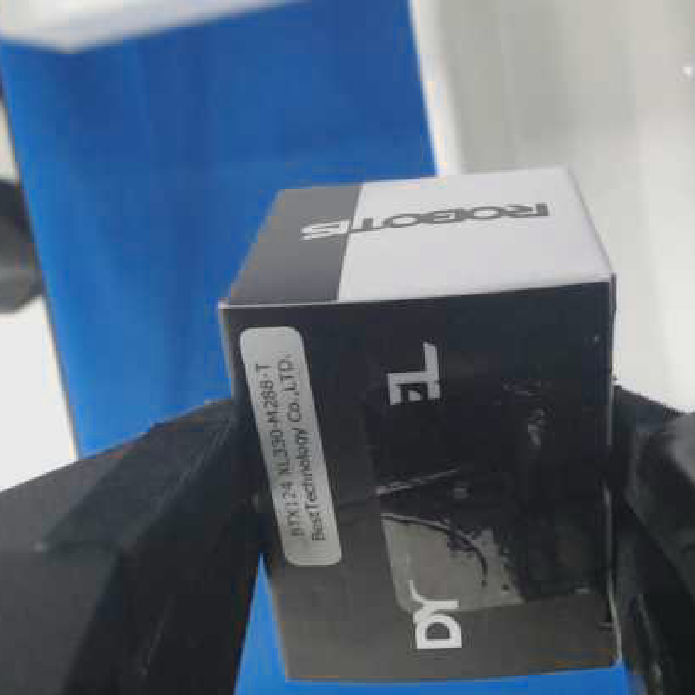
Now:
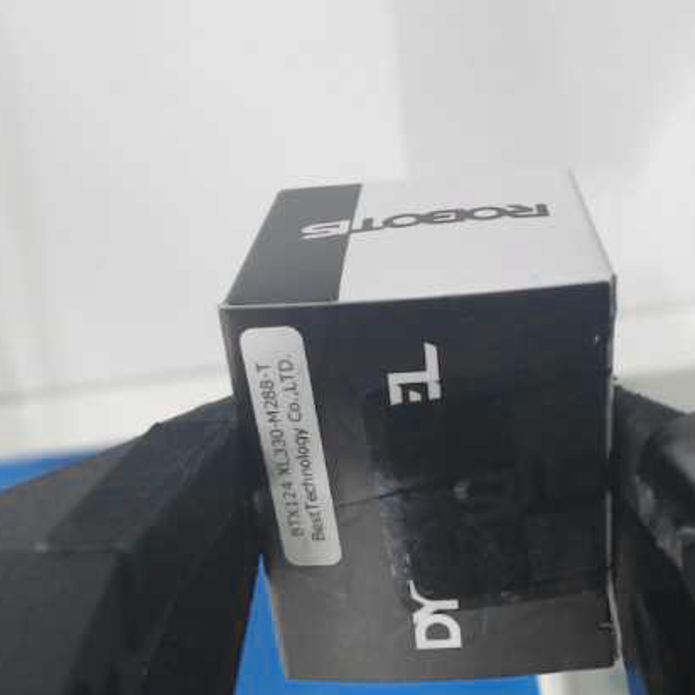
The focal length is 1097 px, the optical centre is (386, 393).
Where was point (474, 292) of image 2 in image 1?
moved
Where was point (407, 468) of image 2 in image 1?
moved
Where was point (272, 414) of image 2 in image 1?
moved
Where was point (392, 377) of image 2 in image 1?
moved
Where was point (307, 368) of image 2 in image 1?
moved
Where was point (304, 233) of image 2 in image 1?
moved
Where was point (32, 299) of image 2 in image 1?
out of view
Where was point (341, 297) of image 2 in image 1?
moved
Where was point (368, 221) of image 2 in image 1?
moved
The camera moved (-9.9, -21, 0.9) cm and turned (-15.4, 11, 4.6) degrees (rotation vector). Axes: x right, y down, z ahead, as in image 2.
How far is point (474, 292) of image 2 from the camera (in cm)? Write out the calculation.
Same point in image 1: it moved, so can't triangulate
Estimated depth ≈ 12.7 cm
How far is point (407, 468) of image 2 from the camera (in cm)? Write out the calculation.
Same point in image 1: it moved, so can't triangulate
Estimated depth ≈ 13.9 cm
